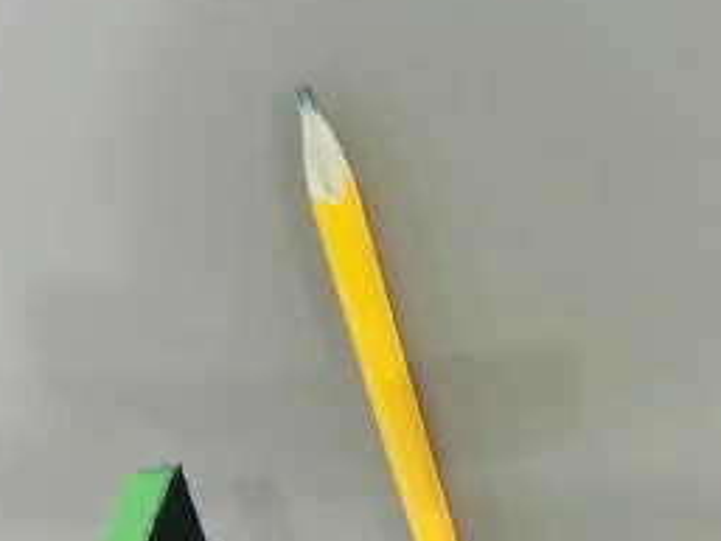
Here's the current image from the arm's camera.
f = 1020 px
(1) what depth is the yellow pencil @ (396, 427) at
Solution: approx. 17.3 cm
(2) Could you estimate how far the point at (60, 217) is from the camera?
Solution: approx. 17.2 cm
(3) Please tell me the depth of the point at (40, 82) as seen from the camera.
Solution: approx. 16.1 cm
(4) If I'm looking through this camera, how far away is the point at (705, 276)?
Solution: approx. 16.0 cm
(5) How far does the camera sit from the point at (576, 155)?
Solution: approx. 15.4 cm
(6) Let me know the depth of the point at (178, 206).
Solution: approx. 16.8 cm
(7) please estimate depth for the point at (265, 91)
Solution: approx. 15.7 cm
